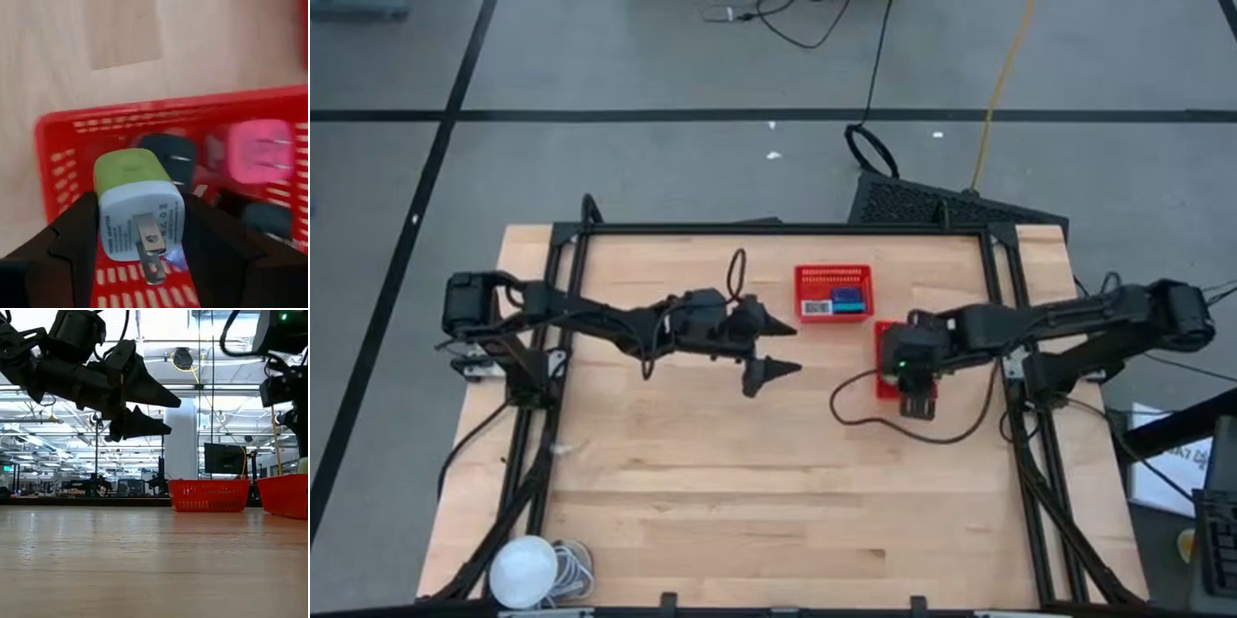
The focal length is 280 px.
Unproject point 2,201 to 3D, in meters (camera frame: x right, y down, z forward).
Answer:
(-0.098, 0.031, 0.166)

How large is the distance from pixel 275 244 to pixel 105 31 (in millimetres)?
153

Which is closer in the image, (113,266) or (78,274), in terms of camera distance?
(78,274)

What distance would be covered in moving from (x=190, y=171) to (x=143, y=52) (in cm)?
8.3

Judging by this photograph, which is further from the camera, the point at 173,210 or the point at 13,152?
the point at 13,152

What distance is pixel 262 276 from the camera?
5.7cm

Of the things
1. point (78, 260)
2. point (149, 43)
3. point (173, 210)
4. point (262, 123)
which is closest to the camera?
point (78, 260)

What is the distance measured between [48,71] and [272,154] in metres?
0.138

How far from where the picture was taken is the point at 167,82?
0.601 feet

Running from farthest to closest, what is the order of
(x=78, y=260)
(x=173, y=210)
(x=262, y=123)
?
(x=262, y=123), (x=173, y=210), (x=78, y=260)

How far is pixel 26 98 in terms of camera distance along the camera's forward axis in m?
0.163

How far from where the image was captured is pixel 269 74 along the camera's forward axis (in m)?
0.199

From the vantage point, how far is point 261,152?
157mm

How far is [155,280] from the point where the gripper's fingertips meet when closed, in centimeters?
3.2

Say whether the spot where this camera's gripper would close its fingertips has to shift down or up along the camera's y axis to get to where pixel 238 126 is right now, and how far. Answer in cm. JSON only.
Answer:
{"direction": "up", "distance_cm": 3.4}

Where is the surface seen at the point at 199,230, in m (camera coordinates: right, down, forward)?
(0.013, 0.023, 0.084)

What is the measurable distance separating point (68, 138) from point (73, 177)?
0.024m

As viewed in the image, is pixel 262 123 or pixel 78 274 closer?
pixel 78 274

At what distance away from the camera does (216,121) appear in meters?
0.178

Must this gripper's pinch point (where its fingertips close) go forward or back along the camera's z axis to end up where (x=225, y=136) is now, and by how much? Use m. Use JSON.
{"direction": "forward", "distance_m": 0.048}

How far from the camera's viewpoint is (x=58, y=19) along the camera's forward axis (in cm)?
16.3

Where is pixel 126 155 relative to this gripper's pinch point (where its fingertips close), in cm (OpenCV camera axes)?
(-0.5, -1.9, 0.1)

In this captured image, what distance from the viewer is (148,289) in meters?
0.160

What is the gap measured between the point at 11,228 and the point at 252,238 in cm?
15.5

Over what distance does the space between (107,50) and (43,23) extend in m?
0.043

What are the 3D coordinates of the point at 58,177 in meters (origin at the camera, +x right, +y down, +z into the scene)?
(-0.047, 0.012, 0.131)

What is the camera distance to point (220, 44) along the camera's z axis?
189 mm
